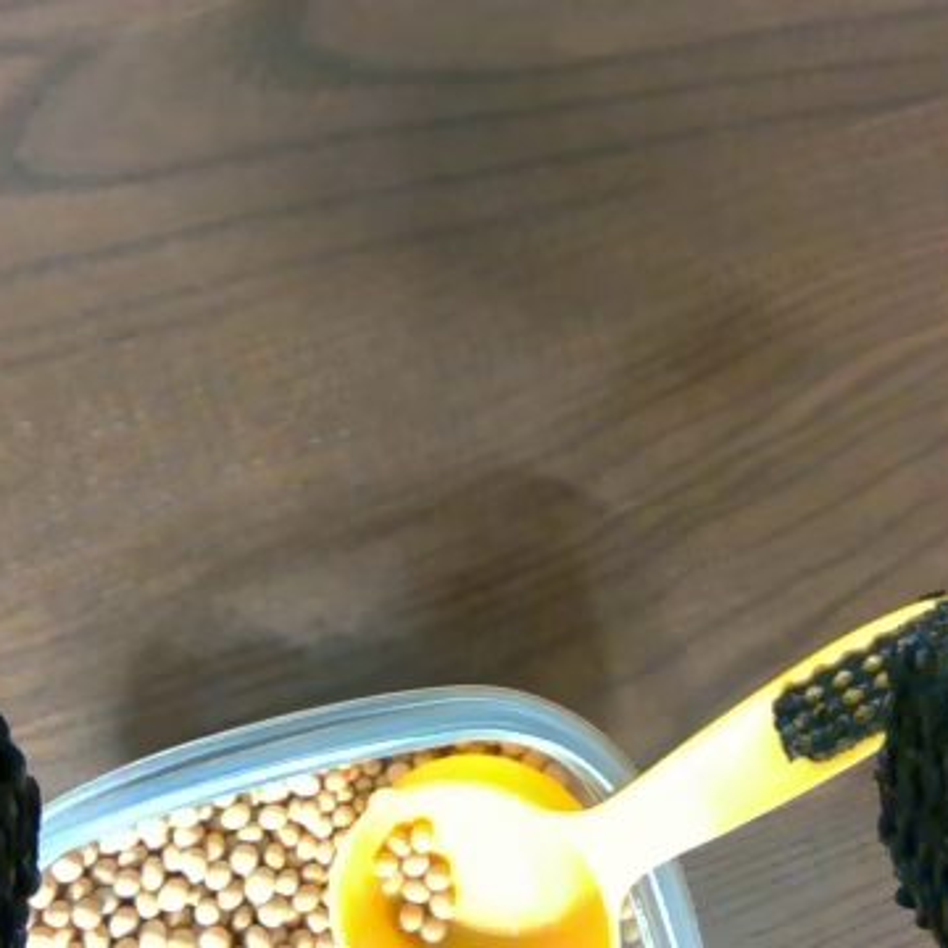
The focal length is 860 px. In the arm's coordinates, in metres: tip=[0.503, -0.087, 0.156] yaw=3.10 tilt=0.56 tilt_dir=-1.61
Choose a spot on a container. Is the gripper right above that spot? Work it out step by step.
Container: pixel (385, 725)
Where the gripper would land: (429, 687)
Error right in the picture ≈ -0.010 m
Error up in the picture ≈ -0.007 m
Picture right, in the arm's axes = (cos(yaw), sin(yaw)) = (cos(3.10), sin(3.10)) = (-0.999, 0.042)
Picture up, in the arm's axes = (-sin(yaw), cos(yaw)) = (-0.042, -0.999)
Move = error right · picture right + error up · picture up = -0.010 · (-0.999, 0.042) + (-0.007) · (-0.042, -0.999) = (0.010, 0.007) m
New position = tip + move = (0.503, -0.087) + (0.010, 0.007) = (0.513, -0.080) m
Length of the move = √(0.010² + 0.007²) = 0.012 m
Lined up (within 0.02 m)? 0.012 < 0.02, so yes
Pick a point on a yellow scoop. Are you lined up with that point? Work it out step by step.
Yellow scoop: pixel (549, 857)
Where the gripper would land: (429, 687)
Error right in the picture ≈ 0.025 m
Error up in the picture ≈ -0.035 m
Picture right, in the arm's axes = (cos(yaw), sin(yaw)) = (cos(3.10), sin(3.10)) = (-0.999, 0.042)
Picture up, in the arm's axes = (-sin(yaw), cos(yaw)) = (-0.042, -0.999)
Move = error right · picture right + error up · picture up = 0.025 · (-0.999, 0.042) + (-0.035) · (-0.042, -0.999) = (-0.024, 0.036) m
New position = tip + move = (0.503, -0.087) + (-0.024, 0.036) = (0.479, -0.051) m
Length of the move = √((-0.024)² + 0.036²) = 0.043 m
Lined up (within 0.02 m)? 0.043 ≥ 0.02, so no
